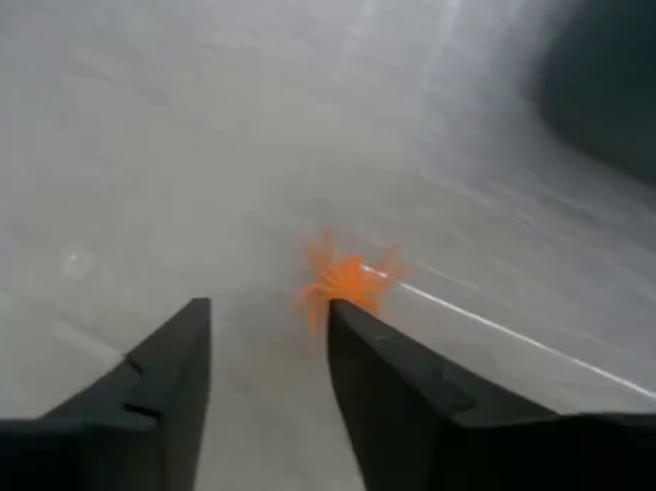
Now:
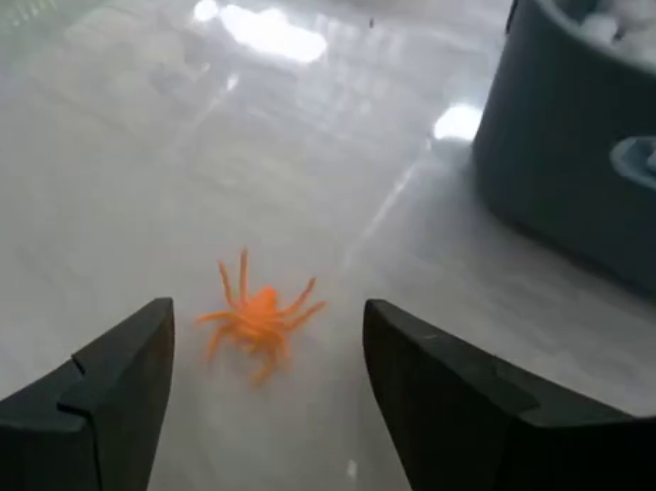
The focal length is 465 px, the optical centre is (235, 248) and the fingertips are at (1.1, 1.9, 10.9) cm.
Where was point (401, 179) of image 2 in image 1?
[456, 103]
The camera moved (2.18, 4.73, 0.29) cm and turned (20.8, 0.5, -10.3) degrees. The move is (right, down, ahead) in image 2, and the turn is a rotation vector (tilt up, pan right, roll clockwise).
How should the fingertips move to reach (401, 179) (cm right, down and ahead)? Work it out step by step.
Match in image 1: (456, 103)
Lens distortion: small
Corrected for the turn = (456, 103) rotated by (-20.8, -0.5, 10.3) degrees = (451, 315)
Parallax in y = 315 - 179 = 136 px
Pixels from centre = 315 - 248 = 67 px
Depth = (focal length * move down - pixels from centre * move ahead) / parallax = (465 * 4.73 - 67 * 0.29) / 136 = (2199.45 - 19.43) / 136 = 2180.02 / 136 = 16.0 cm
Right of the camera = (x - centre x) * depth / focal length = (401 - 235) * 16.0 / 465 = 5.7 cm
Down from the camera = (y - centre y) * depth / focal length = (179 - 248) * 16.0 / 465 = -2.4 cm
Offset = (right, down, depth) - fingertips = (5.7, -2.4, 16.0) - (1.1, 1.9, 10.9) = (4.6, -4.3, 5.1) cm
If I closed now, would that point be between the fingertips? no
